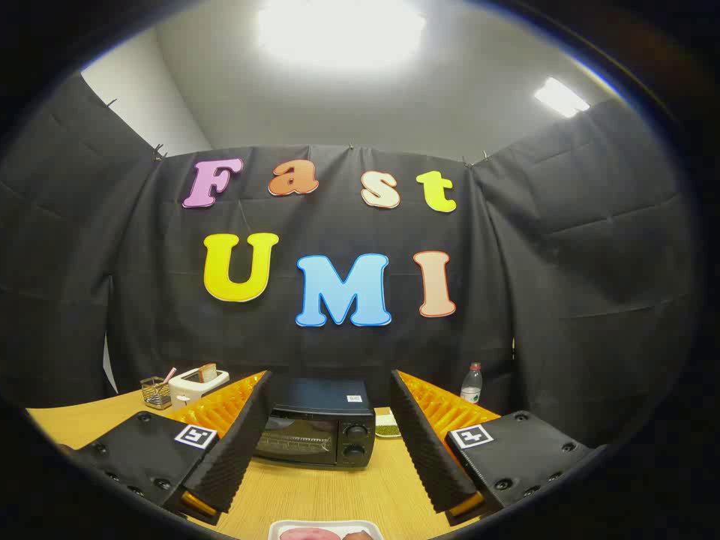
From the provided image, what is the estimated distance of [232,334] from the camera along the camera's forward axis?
30.73 inches

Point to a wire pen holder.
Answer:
[154,392]

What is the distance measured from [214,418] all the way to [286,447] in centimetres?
40.2

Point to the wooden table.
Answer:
(331, 491)

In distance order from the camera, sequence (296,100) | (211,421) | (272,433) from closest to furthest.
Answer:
(211,421) → (272,433) → (296,100)

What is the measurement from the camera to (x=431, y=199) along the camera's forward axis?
1159 mm

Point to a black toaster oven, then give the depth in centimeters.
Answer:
[316, 430], 33.3 centimeters

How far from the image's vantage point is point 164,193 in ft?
3.058

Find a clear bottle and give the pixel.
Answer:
(471, 384)

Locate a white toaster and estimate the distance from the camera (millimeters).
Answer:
[198, 384], 445 millimeters

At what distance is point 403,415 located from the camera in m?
0.106

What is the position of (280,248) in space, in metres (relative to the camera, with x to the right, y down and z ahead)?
(-0.313, -0.100, 0.940)

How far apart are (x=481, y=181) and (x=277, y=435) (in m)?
1.521

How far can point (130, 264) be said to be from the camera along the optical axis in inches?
29.55

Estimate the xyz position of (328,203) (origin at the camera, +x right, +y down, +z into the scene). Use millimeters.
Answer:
(-134, -340, 1053)

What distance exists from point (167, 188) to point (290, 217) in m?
0.762

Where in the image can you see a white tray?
(325, 530)

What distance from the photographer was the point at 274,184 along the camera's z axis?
1058 millimetres

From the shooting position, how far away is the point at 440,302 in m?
0.954

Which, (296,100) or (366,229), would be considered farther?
(296,100)

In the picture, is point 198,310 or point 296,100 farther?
point 296,100

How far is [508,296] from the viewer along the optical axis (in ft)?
3.007

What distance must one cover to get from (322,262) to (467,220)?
75.6 cm
